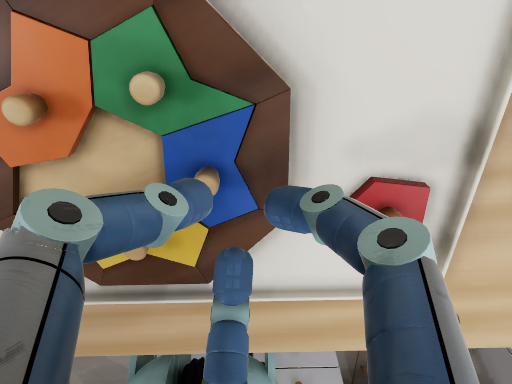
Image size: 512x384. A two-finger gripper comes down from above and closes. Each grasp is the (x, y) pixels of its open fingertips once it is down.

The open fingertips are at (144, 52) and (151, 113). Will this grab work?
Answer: Yes

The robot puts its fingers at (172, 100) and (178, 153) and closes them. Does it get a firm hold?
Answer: No

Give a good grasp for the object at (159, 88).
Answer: [[129, 50], [174, 116]]

